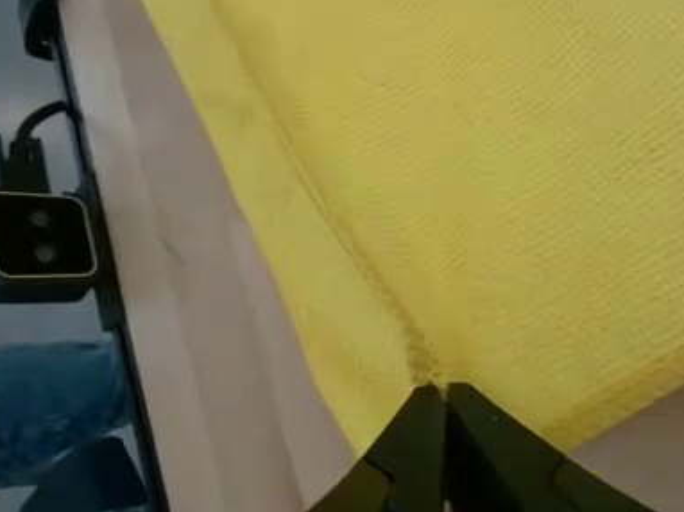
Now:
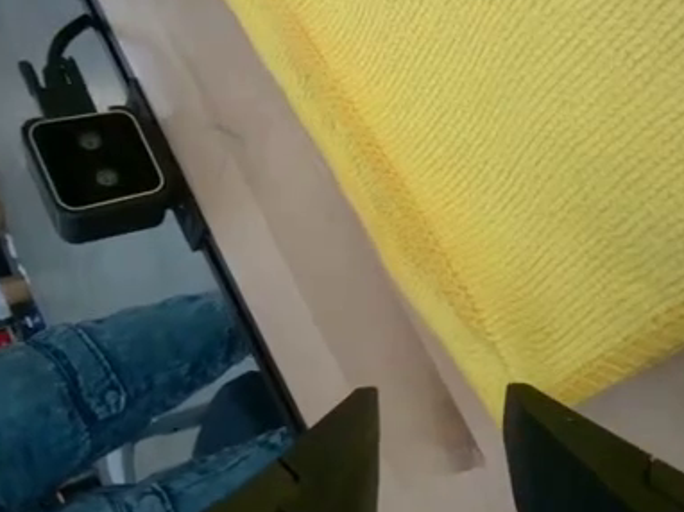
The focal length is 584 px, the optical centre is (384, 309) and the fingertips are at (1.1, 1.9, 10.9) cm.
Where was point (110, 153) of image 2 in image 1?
[53, 232]
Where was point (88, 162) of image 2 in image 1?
[32, 236]
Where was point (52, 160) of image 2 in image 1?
out of view
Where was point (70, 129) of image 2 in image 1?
[23, 204]
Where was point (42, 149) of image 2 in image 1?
out of view
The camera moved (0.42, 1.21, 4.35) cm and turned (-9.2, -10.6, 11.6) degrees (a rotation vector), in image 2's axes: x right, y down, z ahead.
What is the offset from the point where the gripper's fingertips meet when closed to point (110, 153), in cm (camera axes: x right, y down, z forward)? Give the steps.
Match in image 1: (53, 232)
Lens distortion: small
Without the rotation = (53, 232) rotated by (9.2, 10.6, -11.6) degrees = (160, 200)
Disparity in x = 160 - 110 = 50 px
Pixels from centre = 160 - 384 = -224 px
Depth = (focal length * move right - pixels from centre * move ahead) / disparity = (584 * 0.42 - (-224) * 4.35) / 50 = (245.28 - (-974.4)) / 50 = 1219.68 / 50 = 24.4 cm
Right of the camera ≈ -11.6 cm
Down from the camera ≈ -6.6 cm
From the fingertips = (right, down, depth) - fingertips = (-11.6, -6.6, 24.4) - (1.1, 1.9, 10.9) = (-12.7, -8.5, 13.5) cm
Would closing now pinch that exact spot? no
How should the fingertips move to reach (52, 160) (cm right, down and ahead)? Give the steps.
Match in image 1: out of view, so can't triangulate
Estimated depth ≈ 23.4 cm
Right of the camera ≈ -13.4 cm
Down from the camera ≈ -6.1 cm
From the fingertips = (right, down, depth) - fingertips = (-13.4, -6.1, 23.4) - (1.1, 1.9, 10.9) = (-14.5, -8.0, 12.5) cm
Would closing now pinch that exact spot? no
